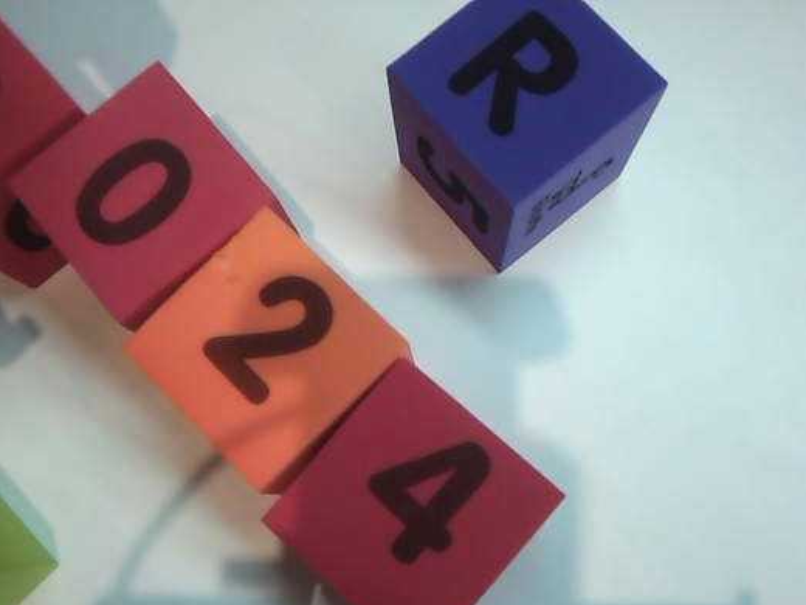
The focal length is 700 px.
> If a scanner read the photo column by column starting from the right, which would it reach first: the purple block seen at (524, 104) or the orange block seen at (265, 345)?
The purple block.
> If the picture were rotated 90 degrees to the right, would the orange block seen at (265, 345) sit below or above the purple block seen at (524, 104)?
Above.
> With y measured upward from the image's bottom edge, which of the purple block seen at (524, 104) or the orange block seen at (265, 345) comes first when sorting by y ascending?
The orange block.
